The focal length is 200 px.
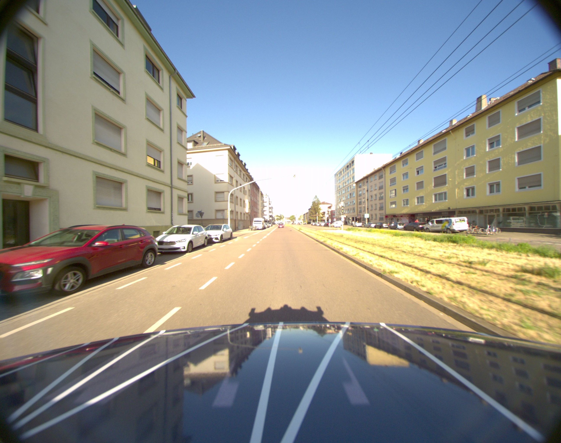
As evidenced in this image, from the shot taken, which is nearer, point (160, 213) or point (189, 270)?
point (189, 270)

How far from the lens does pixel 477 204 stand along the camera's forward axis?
26203 mm

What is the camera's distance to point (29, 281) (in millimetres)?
3894

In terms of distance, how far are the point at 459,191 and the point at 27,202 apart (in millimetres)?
41591

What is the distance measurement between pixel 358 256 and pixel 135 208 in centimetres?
1303

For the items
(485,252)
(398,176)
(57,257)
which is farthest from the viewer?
(398,176)

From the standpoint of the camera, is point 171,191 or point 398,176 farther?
point 398,176

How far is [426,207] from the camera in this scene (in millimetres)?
35598

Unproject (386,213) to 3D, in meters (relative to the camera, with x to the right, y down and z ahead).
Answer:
(26.38, -2.53, 49.61)

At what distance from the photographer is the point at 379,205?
2092 inches

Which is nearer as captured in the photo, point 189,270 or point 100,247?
point 100,247

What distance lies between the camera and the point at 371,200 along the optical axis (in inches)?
2296

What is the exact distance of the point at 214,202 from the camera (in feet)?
110

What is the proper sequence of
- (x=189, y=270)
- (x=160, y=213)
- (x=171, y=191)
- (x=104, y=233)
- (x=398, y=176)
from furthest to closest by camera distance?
(x=398, y=176)
(x=171, y=191)
(x=160, y=213)
(x=189, y=270)
(x=104, y=233)

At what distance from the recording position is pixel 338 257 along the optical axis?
9.03 meters

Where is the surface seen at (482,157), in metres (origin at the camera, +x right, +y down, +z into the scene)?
(26.02, -8.60, 25.56)

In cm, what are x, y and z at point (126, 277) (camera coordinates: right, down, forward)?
(-509, 176, 645)

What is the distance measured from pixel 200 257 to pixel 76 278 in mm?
5322

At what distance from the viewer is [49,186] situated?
765 cm

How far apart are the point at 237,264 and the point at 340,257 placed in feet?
14.8

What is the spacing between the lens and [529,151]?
813 inches

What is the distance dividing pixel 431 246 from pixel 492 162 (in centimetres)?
2375

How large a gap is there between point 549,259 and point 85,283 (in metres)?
13.9
